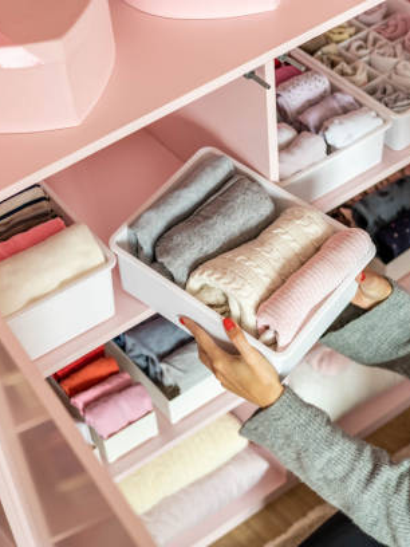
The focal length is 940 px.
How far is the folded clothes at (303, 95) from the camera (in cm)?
168.2
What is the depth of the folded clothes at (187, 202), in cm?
142.7
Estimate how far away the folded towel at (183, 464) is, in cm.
198.9
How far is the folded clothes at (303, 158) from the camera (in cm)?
157.1
